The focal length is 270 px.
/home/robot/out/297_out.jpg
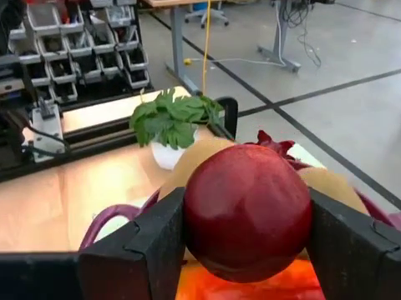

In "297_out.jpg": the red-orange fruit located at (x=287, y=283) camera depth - 0.4 ft
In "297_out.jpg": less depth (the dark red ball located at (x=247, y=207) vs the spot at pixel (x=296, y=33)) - The dark red ball located at (x=247, y=207)
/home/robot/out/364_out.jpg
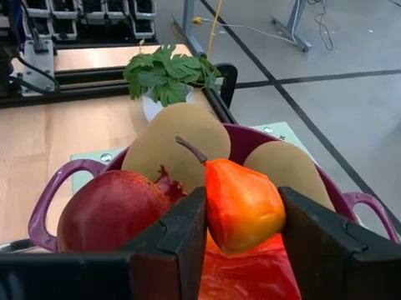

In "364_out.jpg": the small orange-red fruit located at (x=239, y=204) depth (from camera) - 0.3 ft
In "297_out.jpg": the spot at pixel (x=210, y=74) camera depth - 9.1 ft
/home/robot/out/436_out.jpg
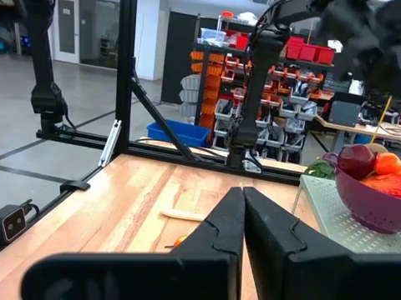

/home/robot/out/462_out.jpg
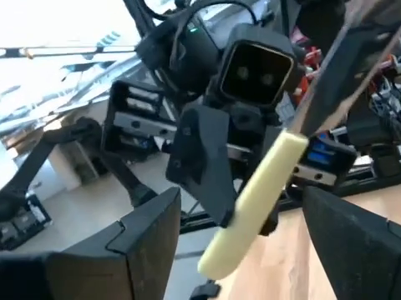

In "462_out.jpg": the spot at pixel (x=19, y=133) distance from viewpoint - 15.6 ft
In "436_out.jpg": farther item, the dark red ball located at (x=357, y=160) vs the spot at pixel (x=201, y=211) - The spot at pixel (x=201, y=211)
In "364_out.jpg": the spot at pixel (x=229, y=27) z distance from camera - 9.3 ft
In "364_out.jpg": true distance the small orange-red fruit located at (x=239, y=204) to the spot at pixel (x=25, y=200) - 1.2 ft
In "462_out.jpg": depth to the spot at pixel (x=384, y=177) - 1.8 ft
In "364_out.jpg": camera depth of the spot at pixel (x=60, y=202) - 1.2 ft
